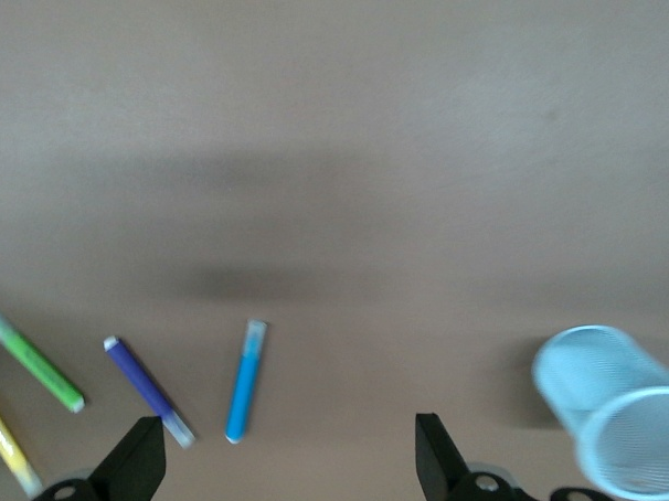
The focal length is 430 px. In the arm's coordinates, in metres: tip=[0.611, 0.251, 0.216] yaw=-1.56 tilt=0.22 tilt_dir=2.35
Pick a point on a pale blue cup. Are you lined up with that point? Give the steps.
Pale blue cup: pixel (606, 391)
Where the gripper would land: (343, 269)
Error right in the image ≈ 0.187 m
Error up in the image ≈ -0.059 m
Image right, in the arm's axes = (cos(yaw), sin(yaw)) = (cos(-1.56), sin(-1.56)) = (0.011, -1.000)
Image up, in the arm's axes = (-sin(yaw), cos(yaw)) = (1.000, 0.011)
Move = error right × image right + error up × image up = 0.187 × (0.011, -1.000) + (-0.059) × (1.000, 0.011) = (-0.057, -0.188) m
Goal = tip + move = (0.611, 0.251) + (-0.057, -0.188) = (0.554, 0.063) m
Length of the move = √((-0.057)² + (-0.188)²) = 0.196 m
Lined up (within 0.02 m)? 0.196 ≥ 0.02, so no
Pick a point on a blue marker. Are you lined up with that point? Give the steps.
Blue marker: pixel (247, 369)
Where the gripper would land: (343, 269)
Error right in the image ≈ -0.089 m
Error up in the image ≈ -0.098 m
Image right, in the arm's axes = (cos(yaw), sin(yaw)) = (cos(-1.56), sin(-1.56)) = (0.011, -1.000)
Image up, in the arm's axes = (-sin(yaw), cos(yaw)) = (1.000, 0.011)
Move = error right × image right + error up × image up = -0.089 × (0.011, -1.000) + (-0.098) × (1.000, 0.011) = (-0.099, 0.088) m
Goal = tip + move = (0.611, 0.251) + (-0.099, 0.088) = (0.512, 0.339) m
Length of the move = √((-0.099)² + 0.088²) = 0.132 m
Lined up (within 0.02 m)? 0.132 ≥ 0.02, so no
